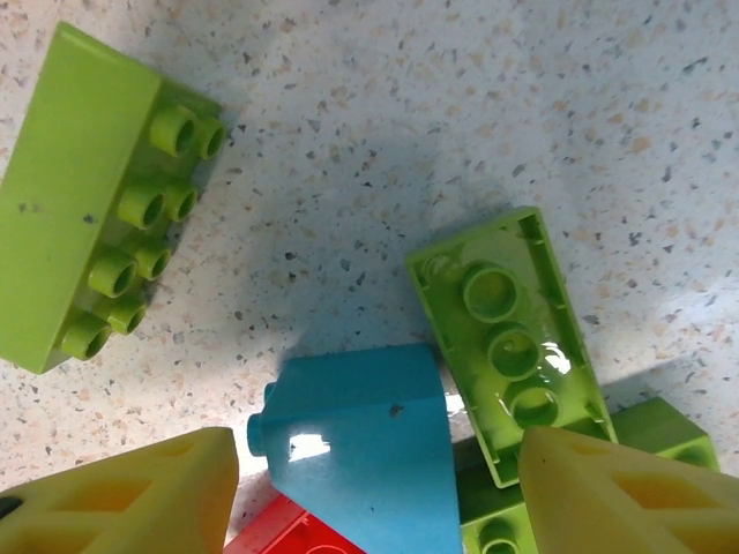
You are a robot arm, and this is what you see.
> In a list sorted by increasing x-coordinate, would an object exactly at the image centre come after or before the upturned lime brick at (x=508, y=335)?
Before.
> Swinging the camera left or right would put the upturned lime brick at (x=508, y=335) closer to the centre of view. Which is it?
Right.
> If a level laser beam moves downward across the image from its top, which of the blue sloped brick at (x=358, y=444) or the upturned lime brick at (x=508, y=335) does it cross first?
The upturned lime brick.
